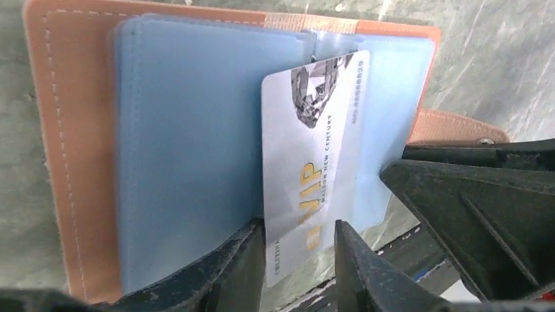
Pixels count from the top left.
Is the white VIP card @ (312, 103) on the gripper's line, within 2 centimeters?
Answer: Nope.
